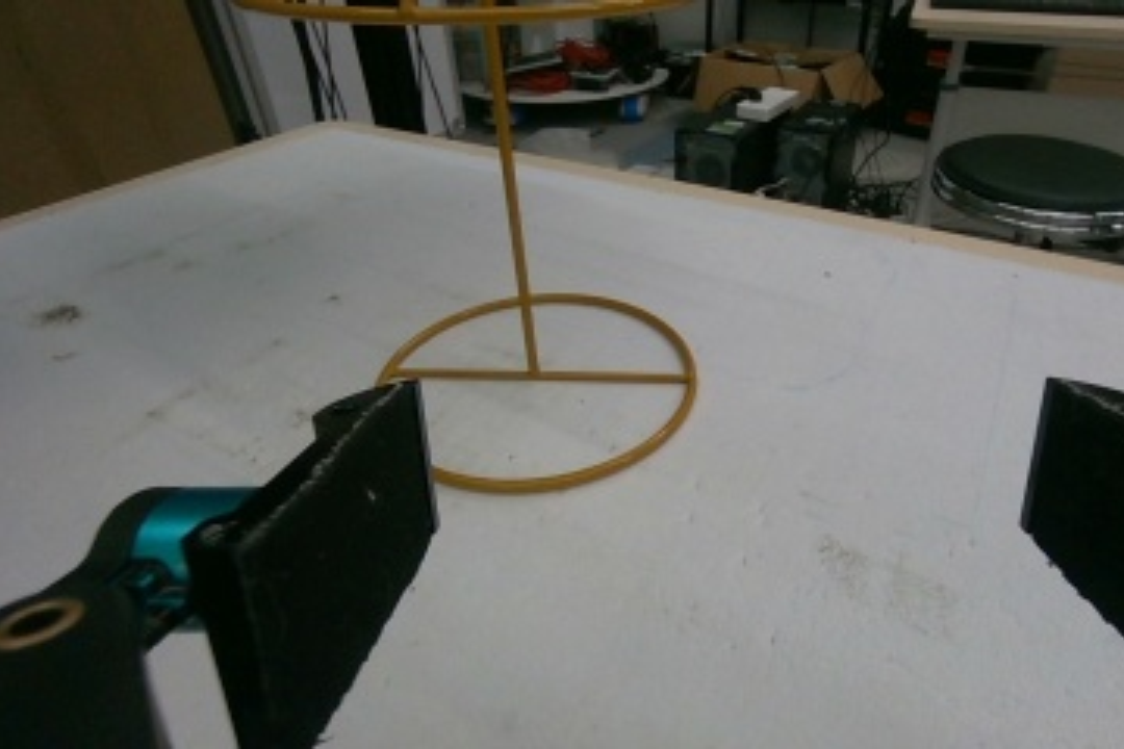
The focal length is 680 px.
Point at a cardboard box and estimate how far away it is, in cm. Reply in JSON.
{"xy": [828, 73], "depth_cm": 242.6}
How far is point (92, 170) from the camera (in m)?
1.69
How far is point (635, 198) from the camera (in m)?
0.54
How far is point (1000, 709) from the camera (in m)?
0.20
